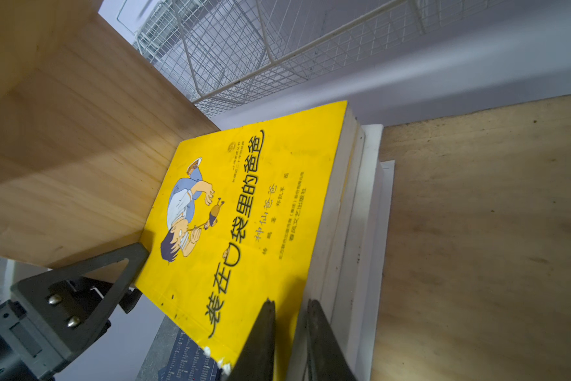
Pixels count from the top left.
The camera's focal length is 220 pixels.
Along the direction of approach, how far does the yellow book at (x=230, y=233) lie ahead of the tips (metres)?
0.05
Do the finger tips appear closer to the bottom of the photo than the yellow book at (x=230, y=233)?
yes
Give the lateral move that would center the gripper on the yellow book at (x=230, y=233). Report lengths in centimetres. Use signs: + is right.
-4
